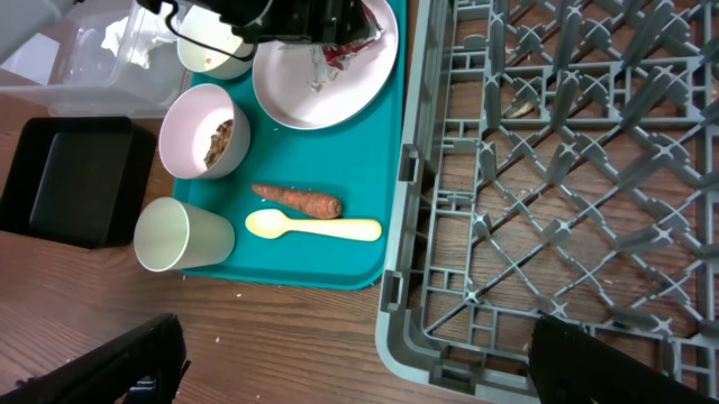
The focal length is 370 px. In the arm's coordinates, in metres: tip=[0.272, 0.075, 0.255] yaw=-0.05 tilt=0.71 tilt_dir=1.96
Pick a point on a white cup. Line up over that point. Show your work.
White cup: pixel (183, 235)
Spot straight below the gripper: (454, 293)
Error right in the picture ≈ -0.270 m
Error up in the picture ≈ 0.057 m
Picture right, in the arm's axes = (cos(yaw), sin(yaw)) = (cos(-0.05), sin(-0.05)) = (0.999, -0.050)
Picture up, in the arm's axes = (-sin(yaw), cos(yaw)) = (0.050, 0.999)
Move = error right × picture right + error up × picture up = -0.270 × (0.999, -0.050) + 0.057 × (0.050, 0.999) = (-0.267, 0.070) m
New position = tip + move = (0.272, 0.075) + (-0.267, 0.070) = (0.005, 0.145) m
Length of the move = √((-0.267)² + 0.070²) = 0.276 m
Lined up to begin with (within 0.02 m)? 0.276 ≥ 0.02, so no
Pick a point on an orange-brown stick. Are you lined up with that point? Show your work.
Orange-brown stick: pixel (312, 202)
Spot straight below the gripper: (454, 293)
Error right in the picture ≈ -0.139 m
Error up in the picture ≈ 0.090 m
Picture right, in the arm's axes = (cos(yaw), sin(yaw)) = (cos(-0.05), sin(-0.05)) = (0.999, -0.050)
Picture up, in the arm's axes = (-sin(yaw), cos(yaw)) = (0.050, 0.999)
Move = error right × picture right + error up × picture up = -0.139 × (0.999, -0.050) + 0.090 × (0.050, 0.999) = (-0.134, 0.097) m
New position = tip + move = (0.272, 0.075) + (-0.134, 0.097) = (0.138, 0.172) m
Length of the move = √((-0.134)² + 0.097²) = 0.165 m
Lined up (within 0.02 m)? 0.165 ≥ 0.02, so no
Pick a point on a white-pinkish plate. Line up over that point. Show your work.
White-pinkish plate: pixel (303, 108)
Spot straight below the gripper: (454, 293)
Error right in the picture ≈ -0.166 m
Error up in the picture ≈ 0.211 m
Picture right, in the arm's axes = (cos(yaw), sin(yaw)) = (cos(-0.05), sin(-0.05)) = (0.999, -0.050)
Picture up, in the arm's axes = (-sin(yaw), cos(yaw)) = (0.050, 0.999)
Move = error right × picture right + error up × picture up = -0.166 × (0.999, -0.050) + 0.211 × (0.050, 0.999) = (-0.155, 0.219) m
New position = tip + move = (0.272, 0.075) + (-0.155, 0.219) = (0.117, 0.294) m
Length of the move = √((-0.155)² + 0.219²) = 0.268 m
Lined up to begin with (within 0.02 m)? 0.268 ≥ 0.02, so no
